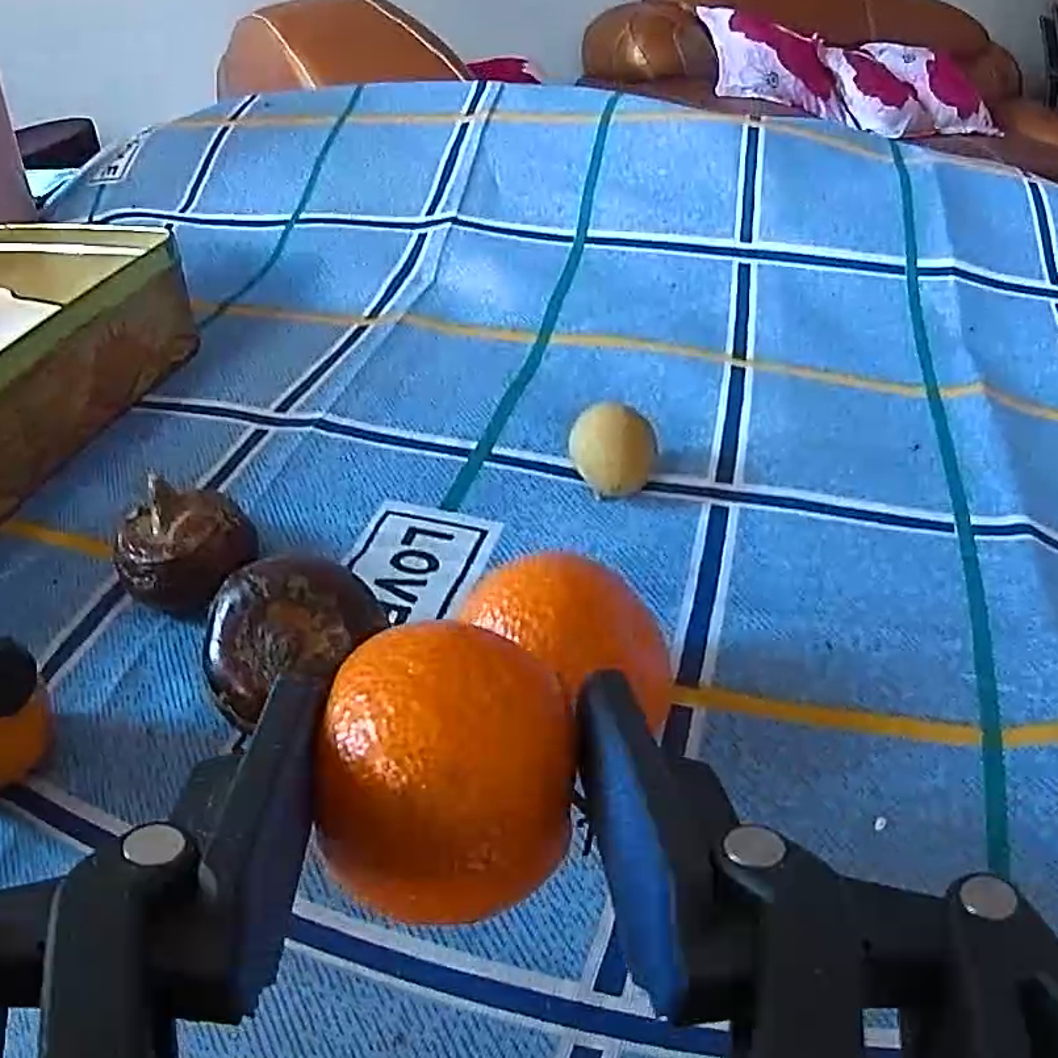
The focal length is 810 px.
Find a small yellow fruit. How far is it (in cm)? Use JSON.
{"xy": [607, 440], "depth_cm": 22.9}
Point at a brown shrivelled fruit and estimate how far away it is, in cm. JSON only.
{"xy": [287, 613], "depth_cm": 17.0}
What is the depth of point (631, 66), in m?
2.220
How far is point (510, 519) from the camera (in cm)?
23.2
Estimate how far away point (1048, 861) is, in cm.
12.4
